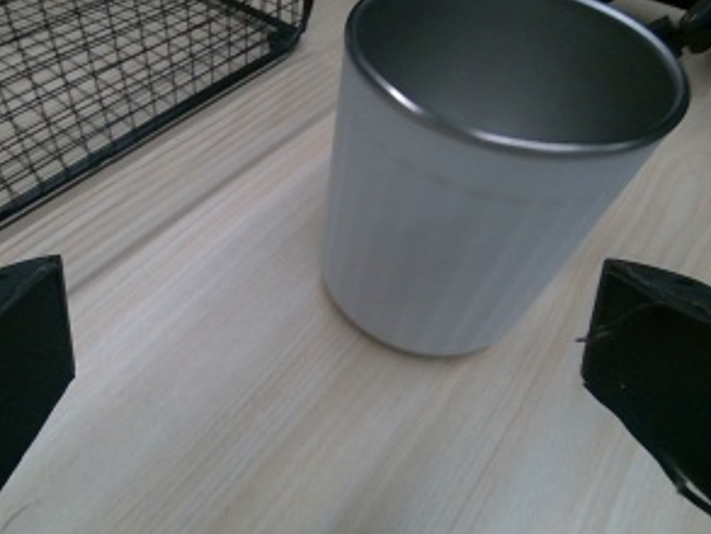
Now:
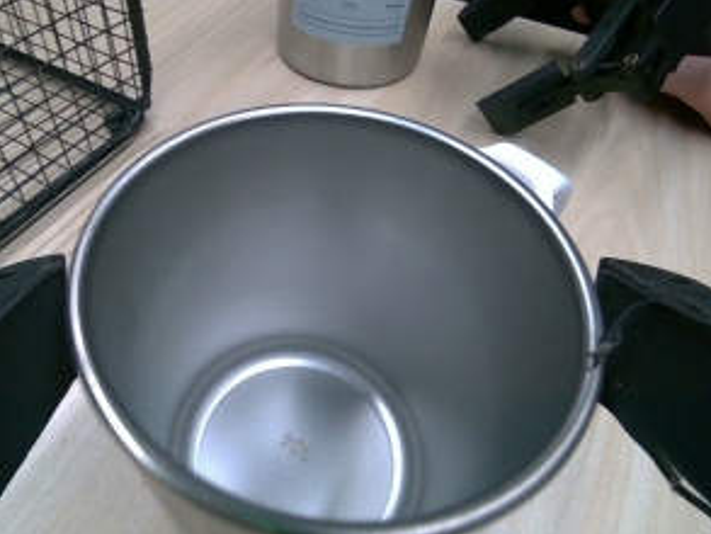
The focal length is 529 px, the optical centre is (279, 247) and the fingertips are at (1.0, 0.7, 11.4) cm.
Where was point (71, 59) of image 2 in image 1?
out of view
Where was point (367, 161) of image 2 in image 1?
[517, 27]
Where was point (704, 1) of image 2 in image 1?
out of view
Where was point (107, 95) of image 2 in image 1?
[264, 19]
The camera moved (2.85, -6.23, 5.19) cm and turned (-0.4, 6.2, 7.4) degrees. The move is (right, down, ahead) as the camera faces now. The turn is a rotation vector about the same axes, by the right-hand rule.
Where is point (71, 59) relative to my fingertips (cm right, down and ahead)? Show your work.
Same point in image 1: out of view, so can't triangulate
Estimated depth ≈ 29.1 cm
Right of the camera ≈ -11.5 cm
Down from the camera ≈ -10.5 cm
From the fingertips = (right, down, depth) - fingertips = (-11.5, -10.5, 29.1) - (1.0, 0.7, 11.4) = (-12.5, -11.2, 17.7) cm
Between the fingers? no
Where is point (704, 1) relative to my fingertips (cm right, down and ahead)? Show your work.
Same point in image 1: out of view, so can't triangulate
Estimated depth ≈ 22.2 cm
Right of the camera ≈ 18.1 cm
Down from the camera ≈ -10.5 cm
From the fingertips = (right, down, depth) - fingertips = (18.1, -10.5, 22.2) - (1.0, 0.7, 11.4) = (17.1, -11.2, 10.8) cm
Between the fingers? no
